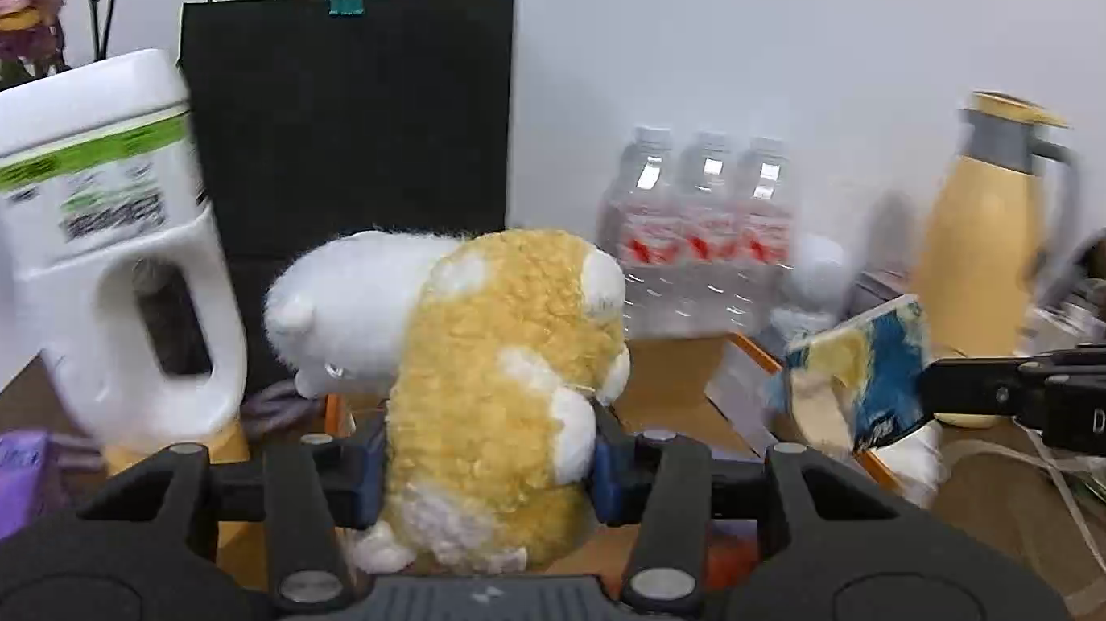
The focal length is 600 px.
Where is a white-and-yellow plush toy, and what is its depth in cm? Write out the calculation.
Pixel: (513, 339)
Endpoints: (394, 384), (594, 433)
Apparent size = sqrt((594 - 394)**2 + (433 - 384)**2) = 206 px
Real size ~ 4.4 cm
Depth = focal length * real size / apparent size = 600 * 4.4 / 206 = 12.8 cm
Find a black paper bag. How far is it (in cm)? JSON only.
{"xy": [333, 125], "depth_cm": 41.5}
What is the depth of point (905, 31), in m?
0.521
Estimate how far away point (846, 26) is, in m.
0.517
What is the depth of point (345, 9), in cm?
39.3
